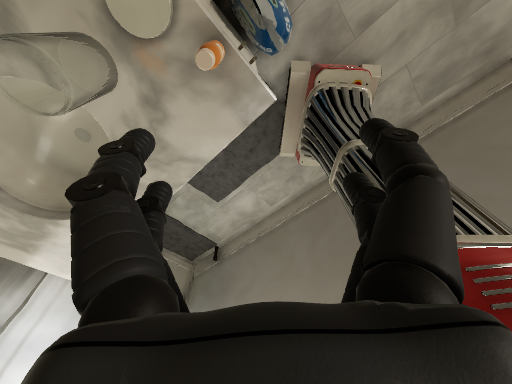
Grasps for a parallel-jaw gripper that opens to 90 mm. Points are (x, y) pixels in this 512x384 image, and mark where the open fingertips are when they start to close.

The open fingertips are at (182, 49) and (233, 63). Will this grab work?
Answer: Yes

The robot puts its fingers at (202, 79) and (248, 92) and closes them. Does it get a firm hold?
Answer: No

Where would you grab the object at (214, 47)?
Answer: [[197, 37], [220, 72]]

